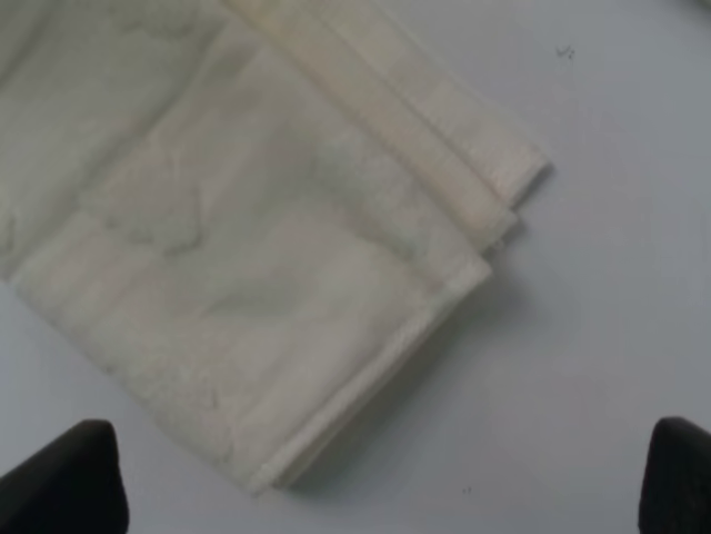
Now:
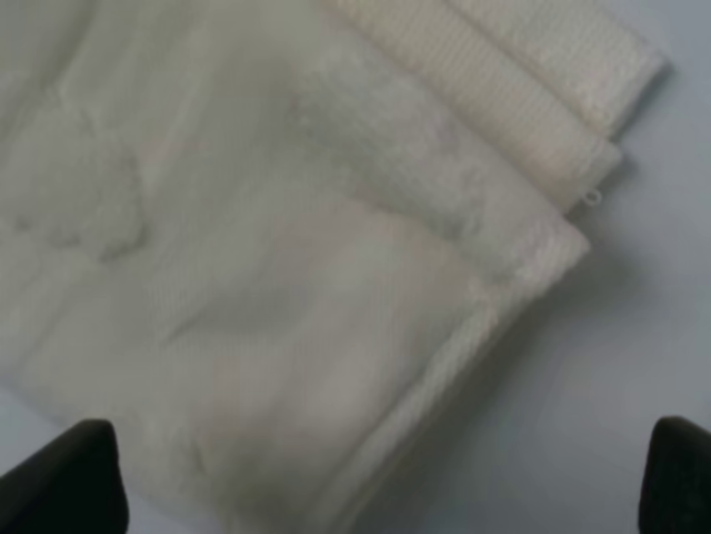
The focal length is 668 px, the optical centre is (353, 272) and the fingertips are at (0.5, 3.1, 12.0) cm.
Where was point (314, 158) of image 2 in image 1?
[322, 200]
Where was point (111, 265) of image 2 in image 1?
[171, 258]
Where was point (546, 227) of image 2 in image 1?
[466, 257]
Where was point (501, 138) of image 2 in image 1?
[442, 199]
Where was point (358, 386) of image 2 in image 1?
[334, 355]
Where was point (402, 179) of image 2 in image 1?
[379, 218]
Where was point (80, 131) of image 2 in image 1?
[162, 167]
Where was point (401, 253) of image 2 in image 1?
[373, 267]
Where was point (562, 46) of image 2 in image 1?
[485, 146]
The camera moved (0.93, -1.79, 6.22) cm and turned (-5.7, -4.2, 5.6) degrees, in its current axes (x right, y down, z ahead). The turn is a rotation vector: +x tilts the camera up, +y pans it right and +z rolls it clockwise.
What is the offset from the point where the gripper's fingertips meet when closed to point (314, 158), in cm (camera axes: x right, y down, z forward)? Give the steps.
Match in image 1: (322, 200)
Lens distortion: small
Without the rotation = (322, 200) rotated by (5.7, 4.2, -5.6) degrees = (361, 133)
Disparity in x = 361 − 314 = 47 px
Pixels from centre = 361 − 353 = 8 px
Depth = (focal length × move right − pixels from centre × move ahead) / disparity = (668 × 0.93 − 8 × 6.22) / 47 = (621.24 − 49.76) / 47 = 571.48 / 47 = 12.2 cm
Right of the camera = (x − centre x) × depth / focal length = (314 − 353) × 12.2 / 668 = -0.7 cm
Down from the camera = (y − centre y) × depth / focal length = (158 − 272) × 12.2 / 668 = -2.1 cm
Offset = (right, down, depth) − fingertips = (-0.7, -2.1, 12.2) − (0.5, 3.1, 12.0) = (-1.2, -5.2, 0.2) cm
Is that point where the fingertips would close? no
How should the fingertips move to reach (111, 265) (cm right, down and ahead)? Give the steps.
Match in image 1: (171, 258)
Lens distortion: small
Without the rotation = (171, 258) rotated by (5.7, 4.2, -5.6) degrees = (218, 207)
Disparity in x = 218 − 111 = 107 px
Pixels from centre = 218 − 353 = -135 px
Depth = (focal length × move right − pixels from centre × move ahead) / disparity = (668 × 0.93 − (-135) × 6.22) / 107 = (621.24 − (-839.7)) / 107 = 1460.94 / 107 = 13.7 cm
Right of the camera = (x − centre x) × depth / focal length = (111 − 353) × 13.7 / 668 = -5.0 cm
Down from the camera = (y − centre y) × depth / focal length = (265 − 272) × 13.7 / 668 = -0.1 cm
Offset = (right, down, depth) − fingertips = (-5.0, -0.1, 13.7) − (0.5, 3.1, 12.0) = (-5.5, -3.2, 1.7) cm
Is that point where the fingertips would close? no
